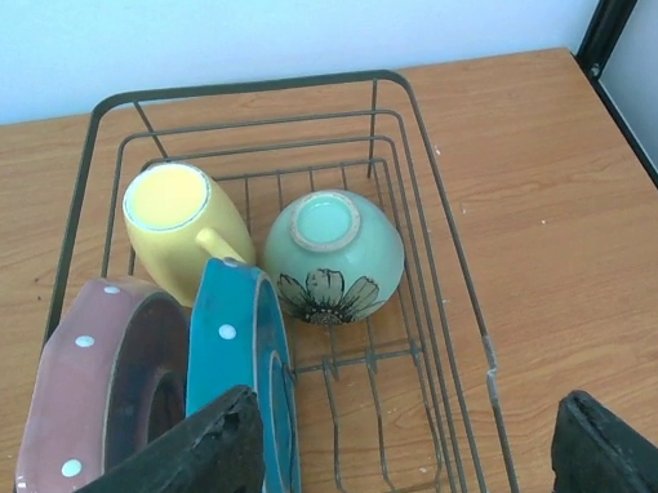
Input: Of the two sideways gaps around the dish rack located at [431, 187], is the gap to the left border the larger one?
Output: yes
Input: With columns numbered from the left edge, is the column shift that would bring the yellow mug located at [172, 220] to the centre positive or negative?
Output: positive
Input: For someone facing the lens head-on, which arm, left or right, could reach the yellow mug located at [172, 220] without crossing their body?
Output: right
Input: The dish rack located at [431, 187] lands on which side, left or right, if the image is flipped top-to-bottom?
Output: right
